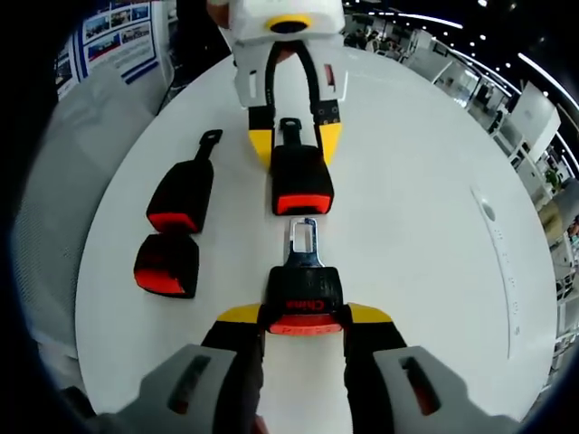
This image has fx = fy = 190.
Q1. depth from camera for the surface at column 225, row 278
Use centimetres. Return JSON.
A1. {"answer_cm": 13.7}

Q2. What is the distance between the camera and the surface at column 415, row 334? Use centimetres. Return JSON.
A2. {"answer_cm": 11.8}

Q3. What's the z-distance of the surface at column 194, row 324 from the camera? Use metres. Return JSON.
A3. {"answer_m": 0.115}

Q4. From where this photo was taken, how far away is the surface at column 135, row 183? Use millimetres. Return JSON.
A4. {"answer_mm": 179}

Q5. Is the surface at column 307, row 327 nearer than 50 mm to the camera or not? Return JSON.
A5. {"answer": false}

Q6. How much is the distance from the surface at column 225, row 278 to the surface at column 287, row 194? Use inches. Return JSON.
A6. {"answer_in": 3.2}

